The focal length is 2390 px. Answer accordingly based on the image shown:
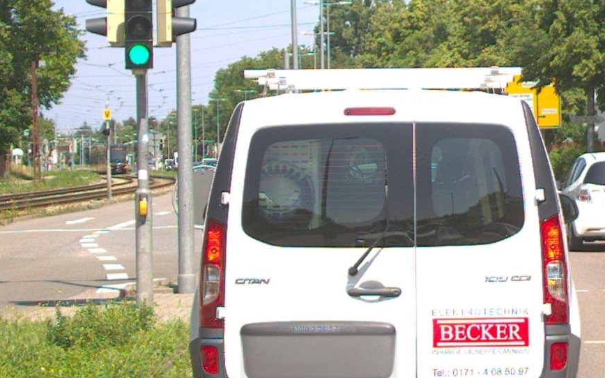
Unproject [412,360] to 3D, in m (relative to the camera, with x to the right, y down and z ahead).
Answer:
(0.47, 0.72, 10.15)

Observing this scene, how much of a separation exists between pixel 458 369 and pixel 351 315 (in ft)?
1.68

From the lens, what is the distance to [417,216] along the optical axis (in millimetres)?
10114

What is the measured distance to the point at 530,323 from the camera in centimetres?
1021

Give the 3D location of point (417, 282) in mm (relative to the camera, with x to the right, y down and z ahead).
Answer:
(492, 397, 10201)

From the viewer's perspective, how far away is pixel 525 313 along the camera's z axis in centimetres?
1019

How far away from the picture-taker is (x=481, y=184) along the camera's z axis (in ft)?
33.9

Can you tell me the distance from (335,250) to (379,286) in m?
0.24

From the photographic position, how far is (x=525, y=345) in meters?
10.2

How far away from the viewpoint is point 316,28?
57.0 metres

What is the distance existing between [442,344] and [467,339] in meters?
0.11

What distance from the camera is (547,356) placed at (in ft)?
33.5

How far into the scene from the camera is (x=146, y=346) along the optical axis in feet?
51.4

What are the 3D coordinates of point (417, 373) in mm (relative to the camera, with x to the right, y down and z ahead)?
(490, 781, 10192)

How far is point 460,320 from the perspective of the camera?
10181 millimetres
